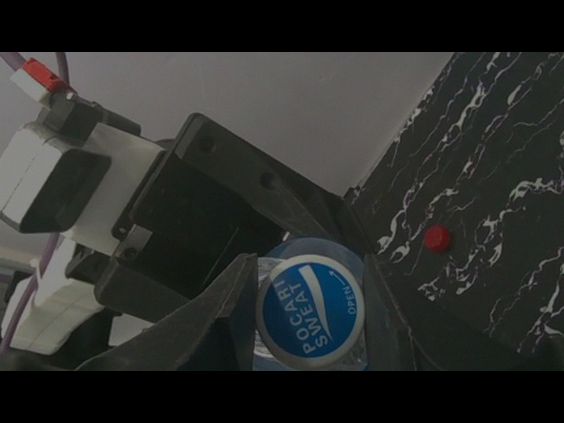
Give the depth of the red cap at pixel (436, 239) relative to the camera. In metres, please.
0.633
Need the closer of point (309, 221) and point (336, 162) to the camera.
point (309, 221)
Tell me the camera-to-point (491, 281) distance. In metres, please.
0.558
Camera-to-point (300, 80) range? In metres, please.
0.774
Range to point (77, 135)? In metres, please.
0.234
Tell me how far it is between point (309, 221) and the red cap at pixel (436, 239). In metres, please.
0.431
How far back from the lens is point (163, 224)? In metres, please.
0.259
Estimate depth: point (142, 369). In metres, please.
0.069
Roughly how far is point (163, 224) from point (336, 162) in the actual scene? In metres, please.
0.641
